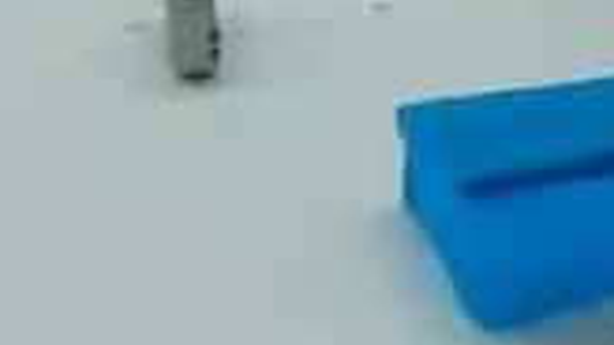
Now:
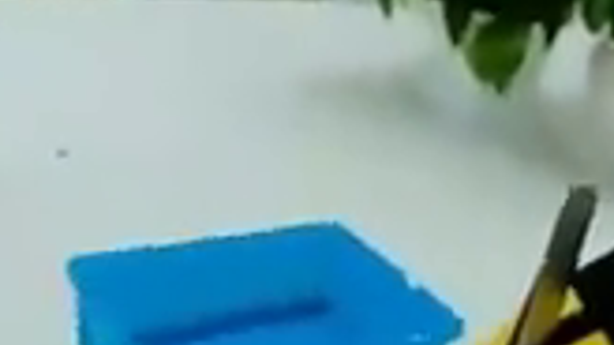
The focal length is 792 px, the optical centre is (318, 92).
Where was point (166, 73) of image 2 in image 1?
out of view
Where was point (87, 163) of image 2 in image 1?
[406, 14]
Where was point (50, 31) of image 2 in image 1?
out of view
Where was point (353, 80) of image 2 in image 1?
out of view
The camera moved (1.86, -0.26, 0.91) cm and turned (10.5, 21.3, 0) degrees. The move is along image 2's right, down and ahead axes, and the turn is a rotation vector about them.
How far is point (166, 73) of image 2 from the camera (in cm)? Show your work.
Same point in image 1: out of view, so can't triangulate
Depth by eye ≈ 85.9 cm
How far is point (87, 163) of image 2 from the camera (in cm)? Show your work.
Same point in image 1: (406, 14)
Lens distortion: too large to triangulate
Depth by eye ≈ 61.3 cm
